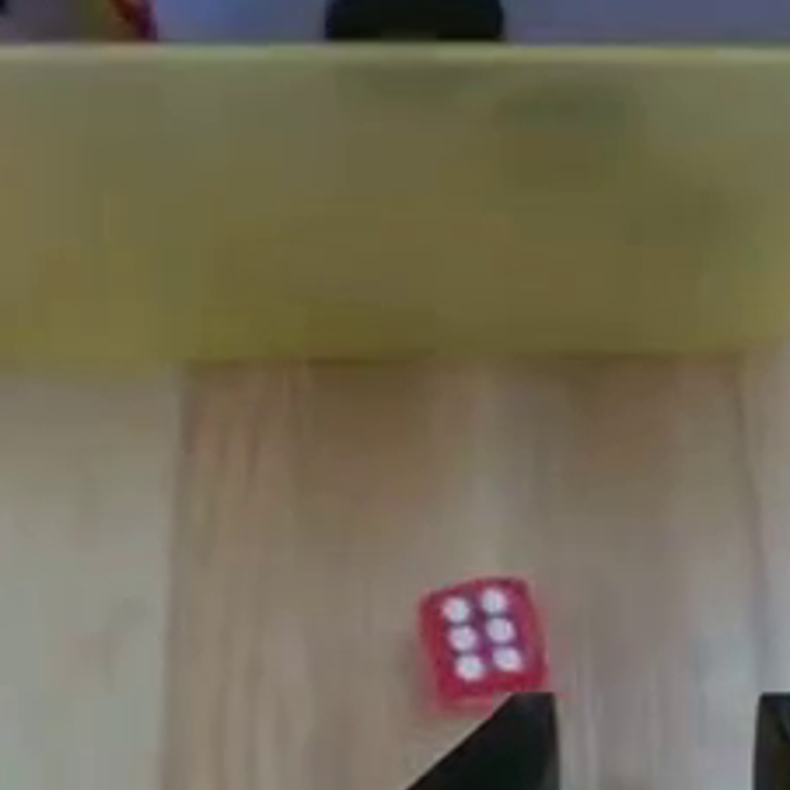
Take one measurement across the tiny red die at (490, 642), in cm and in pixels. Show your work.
Actual size ≈ 1.4 cm
Edge pixels: (425, 655), (539, 634)
Apparent size = sqrt((539 - 425)^2 + (655 - 634)^2) = 116 px
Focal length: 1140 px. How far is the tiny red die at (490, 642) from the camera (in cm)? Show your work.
Distance from the camera = focal length * actual size / apparent size = 1140 * 1.4 / 116 = 13.8 cm
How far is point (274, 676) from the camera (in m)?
0.145
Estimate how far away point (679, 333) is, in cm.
15.6
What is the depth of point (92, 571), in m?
0.148
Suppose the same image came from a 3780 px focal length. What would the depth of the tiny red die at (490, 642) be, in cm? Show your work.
Distance from the camera = focal length * actual size / apparent size = 3780 * 1.4 / 116 = 45.6 cm
